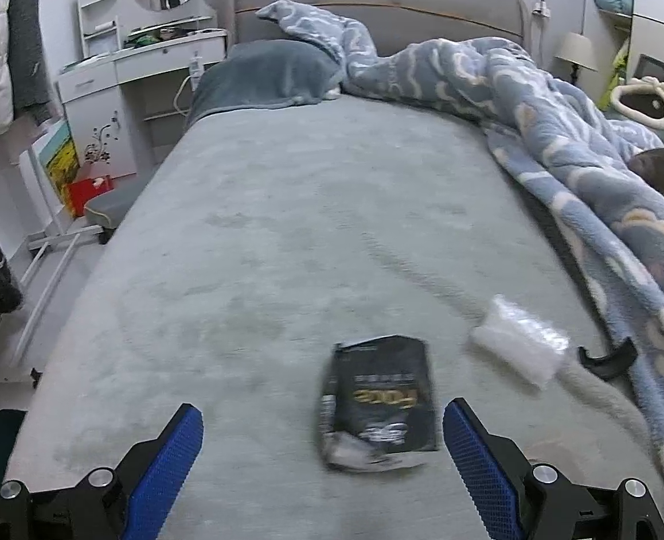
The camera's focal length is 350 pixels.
am i right that the point at (178, 64) is further from camera than the point at (350, 57)
Format: JSON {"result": true}
Give the depth of the point at (292, 204) relative to the camera. [millimeters] Format: JSON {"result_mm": 366}
The point at (108, 431) — depth, in millimeters? Format: JSON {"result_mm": 161}
From the viewpoint of this shot, is the point at (456, 152) under 390 mm away? Format: JSON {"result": false}
